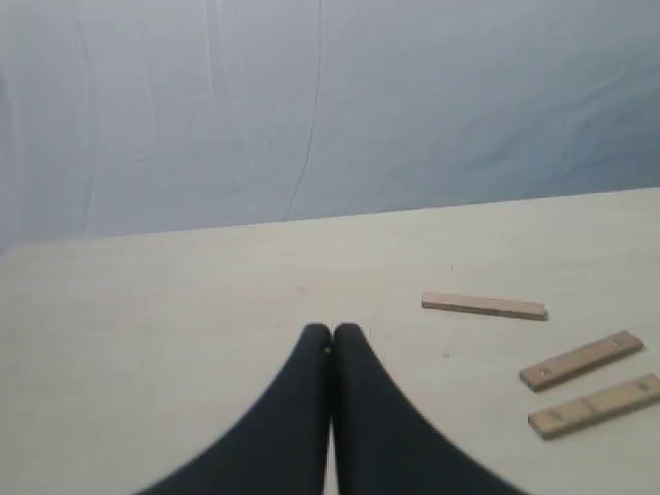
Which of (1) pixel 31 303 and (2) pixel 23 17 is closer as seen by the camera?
(1) pixel 31 303

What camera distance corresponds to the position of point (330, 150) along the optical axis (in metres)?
0.801

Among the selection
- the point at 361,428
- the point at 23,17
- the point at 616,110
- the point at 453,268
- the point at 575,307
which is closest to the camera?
the point at 361,428

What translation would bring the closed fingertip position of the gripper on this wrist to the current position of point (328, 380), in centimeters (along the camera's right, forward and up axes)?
(-0.2, -2.5, 0.3)

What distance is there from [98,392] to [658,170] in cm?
88.2

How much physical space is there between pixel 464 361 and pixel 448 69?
19.71 inches

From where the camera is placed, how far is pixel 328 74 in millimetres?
760

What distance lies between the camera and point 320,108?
2.547ft

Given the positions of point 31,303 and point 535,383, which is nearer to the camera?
point 535,383

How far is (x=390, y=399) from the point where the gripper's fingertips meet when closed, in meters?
0.037

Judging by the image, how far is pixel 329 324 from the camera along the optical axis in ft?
1.575

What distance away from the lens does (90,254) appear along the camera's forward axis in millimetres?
670

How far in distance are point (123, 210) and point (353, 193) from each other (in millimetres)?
362

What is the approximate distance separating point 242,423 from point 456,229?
0.597 metres

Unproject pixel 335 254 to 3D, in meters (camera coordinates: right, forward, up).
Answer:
(0.009, 0.612, -0.036)

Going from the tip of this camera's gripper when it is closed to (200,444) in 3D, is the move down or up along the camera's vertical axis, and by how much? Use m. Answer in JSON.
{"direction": "down", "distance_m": 0.125}

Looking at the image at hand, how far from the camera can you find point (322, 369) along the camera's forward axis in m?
0.093

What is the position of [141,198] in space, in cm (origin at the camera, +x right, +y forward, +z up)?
(-28.8, 78.8, 4.0)

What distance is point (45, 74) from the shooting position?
0.715 meters

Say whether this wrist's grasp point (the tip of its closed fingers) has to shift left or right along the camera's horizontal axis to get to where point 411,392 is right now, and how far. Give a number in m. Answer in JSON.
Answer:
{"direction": "right", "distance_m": 0.063}

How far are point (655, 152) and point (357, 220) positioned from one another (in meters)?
0.524

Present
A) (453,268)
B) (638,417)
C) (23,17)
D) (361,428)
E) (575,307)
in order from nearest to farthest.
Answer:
(361,428), (638,417), (575,307), (453,268), (23,17)

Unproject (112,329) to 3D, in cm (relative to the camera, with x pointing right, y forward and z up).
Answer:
(-21.3, 50.7, -10.4)

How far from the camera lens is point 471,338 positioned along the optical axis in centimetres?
44.3

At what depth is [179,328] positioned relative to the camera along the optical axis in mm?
497

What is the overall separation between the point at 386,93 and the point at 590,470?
58.4 cm

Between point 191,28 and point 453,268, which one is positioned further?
point 191,28
